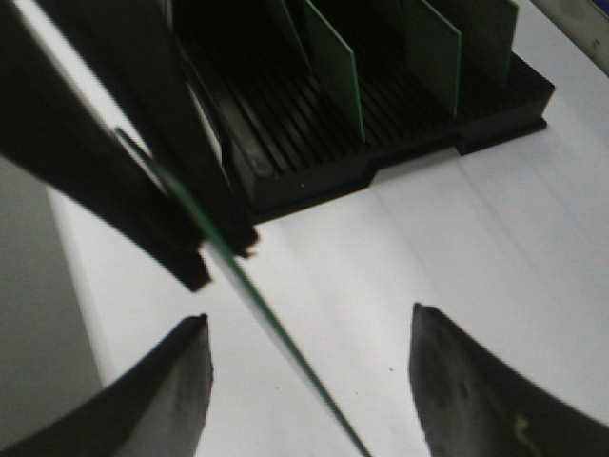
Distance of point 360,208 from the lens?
approx. 12.8 inches
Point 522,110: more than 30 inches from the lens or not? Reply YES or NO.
NO
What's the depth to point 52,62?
approx. 2.5 inches
